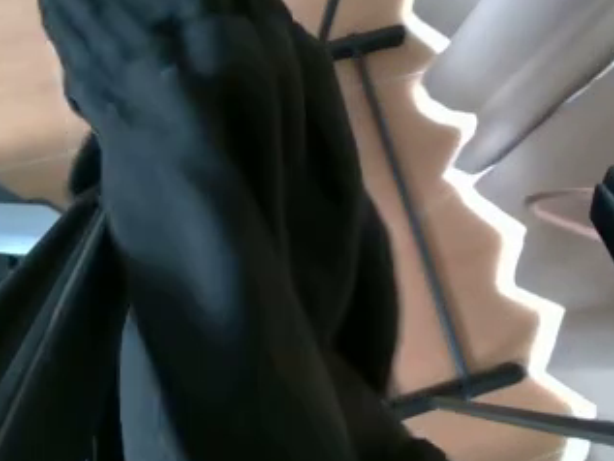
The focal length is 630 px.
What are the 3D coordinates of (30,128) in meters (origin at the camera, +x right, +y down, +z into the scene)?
(-0.576, -0.213, 1.312)

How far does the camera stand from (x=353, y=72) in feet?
4.265

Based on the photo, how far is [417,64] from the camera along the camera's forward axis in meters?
1.305

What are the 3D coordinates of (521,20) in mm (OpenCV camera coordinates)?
(335, -327, 950)

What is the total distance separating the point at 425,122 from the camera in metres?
1.296

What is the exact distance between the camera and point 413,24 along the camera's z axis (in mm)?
1272

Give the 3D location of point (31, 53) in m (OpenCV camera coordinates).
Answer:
(-0.584, -0.378, 1.334)

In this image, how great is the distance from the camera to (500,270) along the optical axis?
1271 millimetres

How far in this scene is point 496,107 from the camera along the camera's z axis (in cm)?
110.6

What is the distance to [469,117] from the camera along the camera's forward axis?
1212 millimetres

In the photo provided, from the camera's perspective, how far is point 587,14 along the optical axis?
2.637 ft

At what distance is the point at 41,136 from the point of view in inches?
51.71
